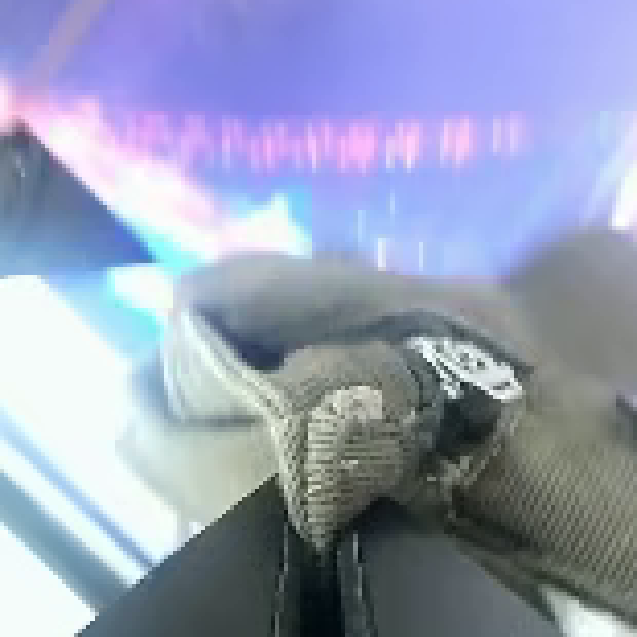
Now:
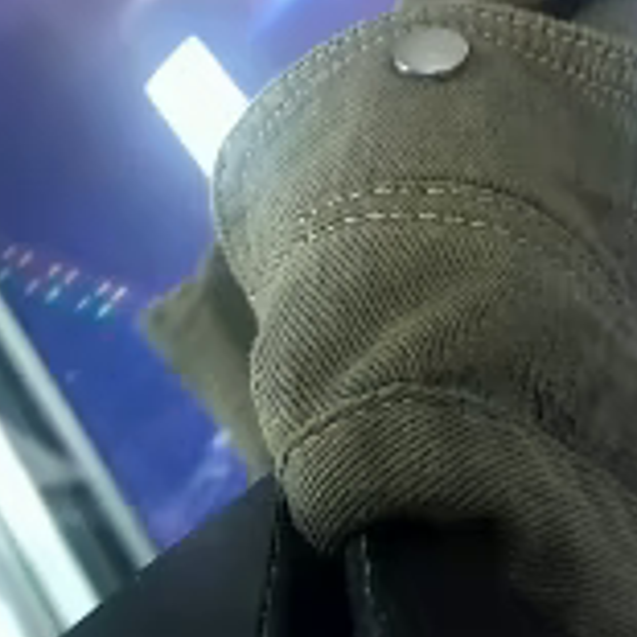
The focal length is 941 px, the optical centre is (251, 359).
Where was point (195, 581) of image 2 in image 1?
on the gripper
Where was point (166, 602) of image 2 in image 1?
on the gripper
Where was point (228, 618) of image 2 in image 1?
on the gripper
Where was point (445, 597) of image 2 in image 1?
on the gripper
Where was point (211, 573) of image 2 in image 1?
on the gripper
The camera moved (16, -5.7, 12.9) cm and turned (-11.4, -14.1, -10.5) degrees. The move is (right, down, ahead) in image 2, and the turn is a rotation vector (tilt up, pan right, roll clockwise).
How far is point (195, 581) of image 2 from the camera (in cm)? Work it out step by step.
In image 1: it moves with the camera, so can't triangulate
Depth by eye ≈ 11.6 cm
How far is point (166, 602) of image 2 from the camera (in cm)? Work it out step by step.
In image 1: it moves with the camera, so can't triangulate
Depth by eye ≈ 11.0 cm
